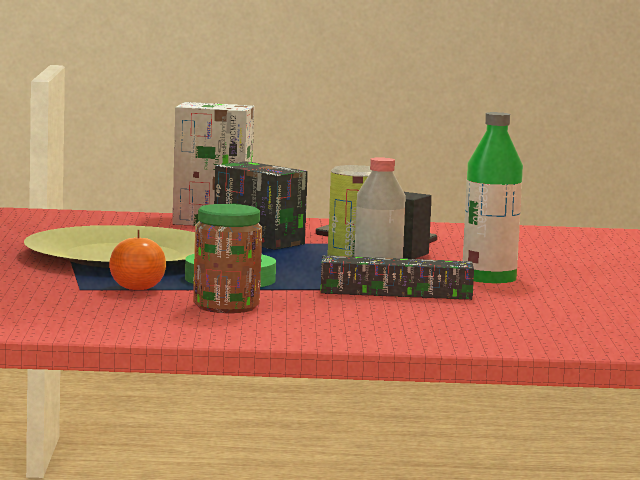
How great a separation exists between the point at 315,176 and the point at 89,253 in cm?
303.0

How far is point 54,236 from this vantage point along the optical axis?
8.602 feet

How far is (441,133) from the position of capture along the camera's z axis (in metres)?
5.779

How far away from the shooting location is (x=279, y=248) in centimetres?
266.8

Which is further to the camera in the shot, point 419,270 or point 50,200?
point 50,200

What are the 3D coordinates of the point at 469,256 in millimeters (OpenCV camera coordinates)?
(184, 20, 2515)

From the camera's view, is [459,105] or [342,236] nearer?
[342,236]

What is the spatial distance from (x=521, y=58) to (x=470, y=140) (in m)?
0.285

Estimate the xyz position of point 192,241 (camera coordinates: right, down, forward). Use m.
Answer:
(-0.164, 0.002, 2.631)

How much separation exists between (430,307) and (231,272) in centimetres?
24.5

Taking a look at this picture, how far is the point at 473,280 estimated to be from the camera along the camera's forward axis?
239.5cm

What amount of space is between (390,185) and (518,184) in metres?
0.157

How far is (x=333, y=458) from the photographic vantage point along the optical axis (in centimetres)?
424.8

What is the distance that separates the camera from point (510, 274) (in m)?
2.515

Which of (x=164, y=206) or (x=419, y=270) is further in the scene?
(x=164, y=206)

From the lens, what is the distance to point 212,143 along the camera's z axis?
2.796m

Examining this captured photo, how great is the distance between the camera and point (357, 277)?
2.397 m
